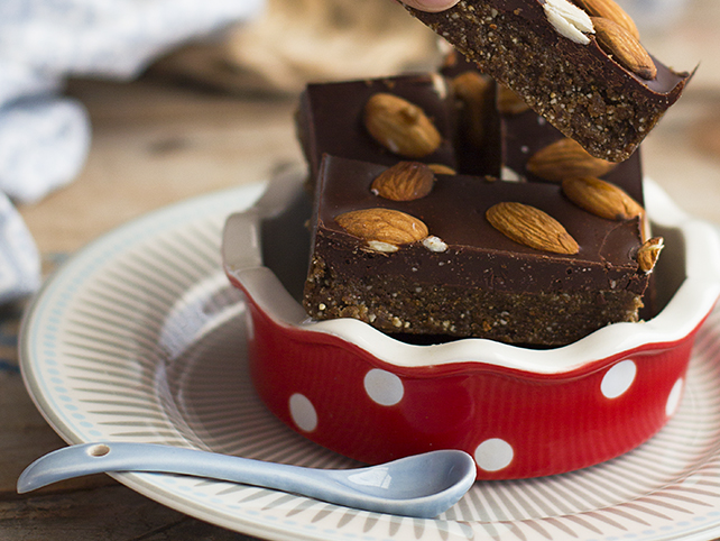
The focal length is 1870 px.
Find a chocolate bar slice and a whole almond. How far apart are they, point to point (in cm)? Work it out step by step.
Chocolate bar slice: at (468, 256), depth ≈ 43.6 cm
Whole almond: at (531, 227), depth ≈ 44.2 cm
Gap in the image plane ≈ 1.6 cm
Depth gap = 44.2 - 43.6 = 0.6 cm
Total distance = sqrt(gap in the image plane^2 + depth gap^2) = sqrt(1.6^2 + 0.6^2) = 1.7 cm
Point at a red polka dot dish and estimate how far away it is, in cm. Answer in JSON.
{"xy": [464, 375], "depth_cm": 43.1}
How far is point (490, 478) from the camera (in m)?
0.45
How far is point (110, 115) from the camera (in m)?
0.67
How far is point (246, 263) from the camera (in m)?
0.47
